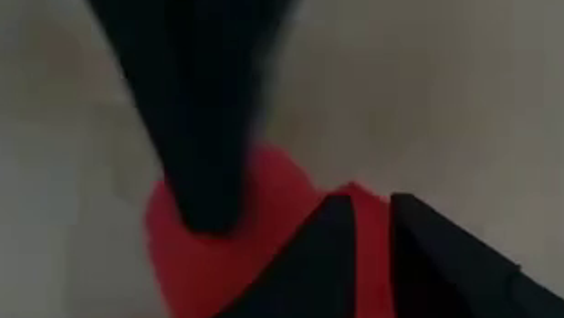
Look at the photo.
Input: Which is further into the scene, the point at [110, 158] or the point at [181, 185]?
Output: The point at [110, 158].
Input: At what distance from the camera does the point at [219, 169] appear?
Output: 125 millimeters.
Input: Distance of the point at [532, 134] from the lens?
Output: 172 millimeters.
Input: Depth reading at the point at [285, 106]?
Output: 174 millimeters.
Input: How far is the point at [402, 136] from where the picture was taken?
Output: 172 millimeters.
Input: What depth would a depth sensor at the camera report for the point at [68, 249]?
Output: 165 millimeters.
